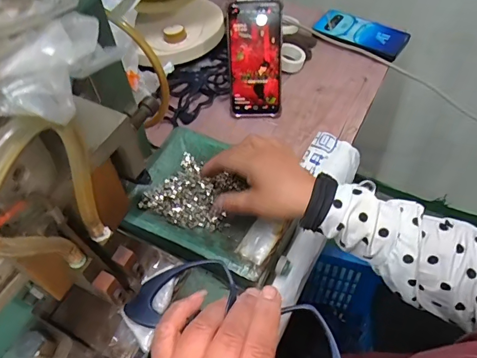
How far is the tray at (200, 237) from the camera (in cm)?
47.5
